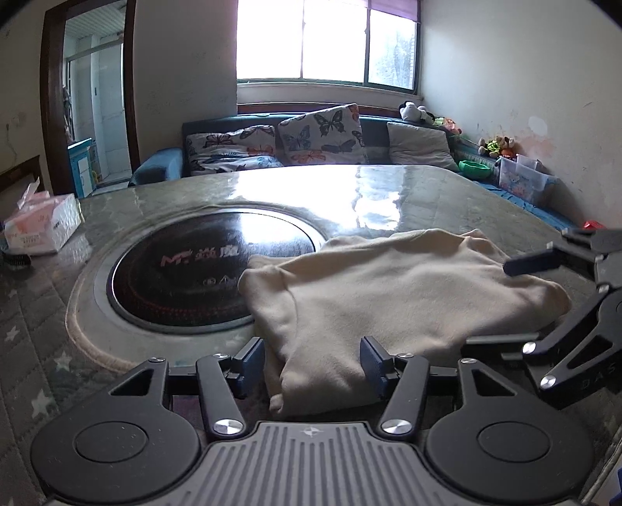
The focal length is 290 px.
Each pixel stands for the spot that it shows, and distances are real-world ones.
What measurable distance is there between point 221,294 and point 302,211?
0.637 ft

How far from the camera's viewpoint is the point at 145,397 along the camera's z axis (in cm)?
6.6

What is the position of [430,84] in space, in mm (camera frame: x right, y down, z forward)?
(1301, -2090, 2498)

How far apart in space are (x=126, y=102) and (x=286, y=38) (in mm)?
1653

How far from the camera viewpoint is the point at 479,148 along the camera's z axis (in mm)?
1975

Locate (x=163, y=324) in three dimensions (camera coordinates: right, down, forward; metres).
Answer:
(-0.120, 0.041, 0.208)

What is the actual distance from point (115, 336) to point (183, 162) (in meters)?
1.741

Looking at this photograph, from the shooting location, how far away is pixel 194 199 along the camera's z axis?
43.7 cm

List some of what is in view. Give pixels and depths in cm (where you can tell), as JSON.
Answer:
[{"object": "black inset cooktop", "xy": [202, 269], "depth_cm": 27.7}, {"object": "round marble-look table", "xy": [389, 187], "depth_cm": 51.1}, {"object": "window", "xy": [327, 39]}]

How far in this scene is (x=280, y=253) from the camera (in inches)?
11.94

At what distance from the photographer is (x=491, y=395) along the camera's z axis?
75mm

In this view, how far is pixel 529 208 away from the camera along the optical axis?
1470mm

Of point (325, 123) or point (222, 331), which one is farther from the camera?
point (325, 123)

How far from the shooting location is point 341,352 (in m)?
0.156

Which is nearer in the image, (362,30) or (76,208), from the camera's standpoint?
(76,208)

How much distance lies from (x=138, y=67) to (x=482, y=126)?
113.04 inches

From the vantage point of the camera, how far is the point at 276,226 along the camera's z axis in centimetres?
35.6

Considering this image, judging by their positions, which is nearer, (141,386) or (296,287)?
(141,386)
